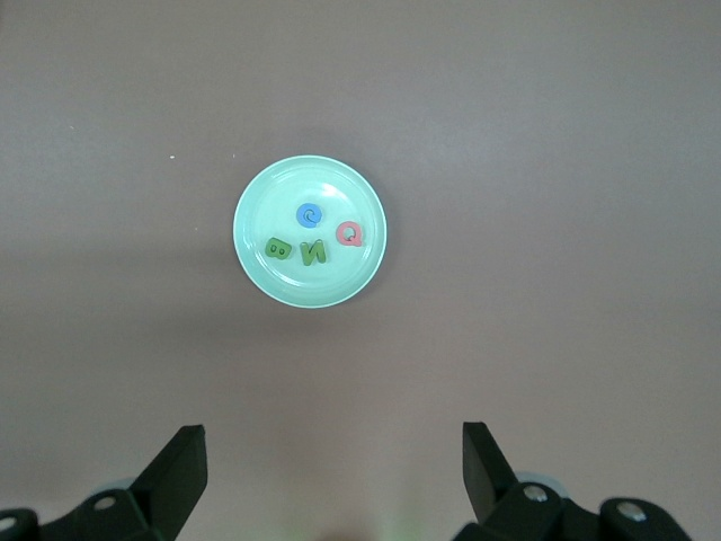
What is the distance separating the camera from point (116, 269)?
0.601m

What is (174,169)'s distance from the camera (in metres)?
0.575

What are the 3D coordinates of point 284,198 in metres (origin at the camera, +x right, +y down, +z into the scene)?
(-0.104, -0.097, 0.577)

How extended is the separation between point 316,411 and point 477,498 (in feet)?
1.771

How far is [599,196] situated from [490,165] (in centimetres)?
15.4

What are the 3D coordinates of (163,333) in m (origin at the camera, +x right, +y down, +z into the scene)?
(-0.284, 0.087, 0.618)

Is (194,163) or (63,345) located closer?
(194,163)

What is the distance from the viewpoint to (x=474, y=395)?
63.4cm

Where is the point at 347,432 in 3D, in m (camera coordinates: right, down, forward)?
(-0.023, 0.238, 0.647)

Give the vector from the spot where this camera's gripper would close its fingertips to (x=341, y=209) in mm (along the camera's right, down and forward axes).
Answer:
(-17, -144, 416)

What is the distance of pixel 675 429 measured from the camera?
0.642 metres

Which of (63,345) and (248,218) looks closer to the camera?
(248,218)

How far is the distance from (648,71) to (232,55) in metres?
0.528

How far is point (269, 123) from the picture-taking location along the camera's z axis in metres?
0.563

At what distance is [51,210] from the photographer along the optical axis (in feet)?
1.920

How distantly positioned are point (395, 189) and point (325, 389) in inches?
11.87

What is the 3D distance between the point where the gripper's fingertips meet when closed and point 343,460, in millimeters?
541

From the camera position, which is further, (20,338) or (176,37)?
(20,338)

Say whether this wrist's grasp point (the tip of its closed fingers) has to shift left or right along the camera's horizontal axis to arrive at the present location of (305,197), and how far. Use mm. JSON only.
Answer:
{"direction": "left", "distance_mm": 65}

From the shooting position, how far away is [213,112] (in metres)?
0.561

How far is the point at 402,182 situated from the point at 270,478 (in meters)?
0.483

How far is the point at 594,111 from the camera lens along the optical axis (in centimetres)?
55.8

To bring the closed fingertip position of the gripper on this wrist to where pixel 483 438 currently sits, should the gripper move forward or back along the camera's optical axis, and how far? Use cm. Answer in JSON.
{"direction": "back", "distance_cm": 3.3}

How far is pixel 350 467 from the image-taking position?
0.658 m

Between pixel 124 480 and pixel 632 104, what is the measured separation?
89.7cm
